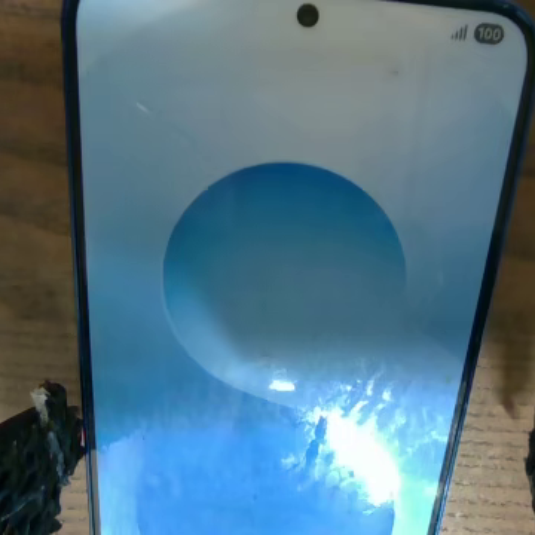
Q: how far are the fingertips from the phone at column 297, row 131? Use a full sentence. The separation between the fingertips and the phone measures 58 millimeters.
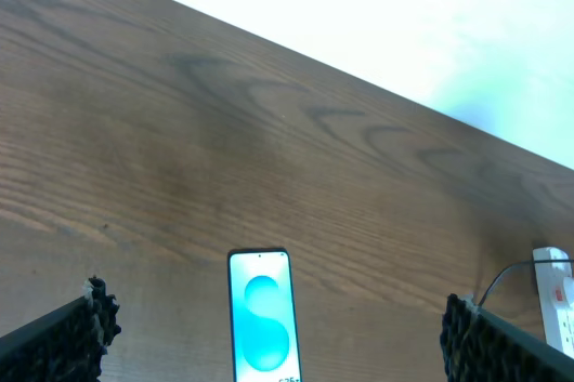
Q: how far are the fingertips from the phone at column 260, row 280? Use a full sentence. The separation between the fingertips and the phone measures 318 millimeters.
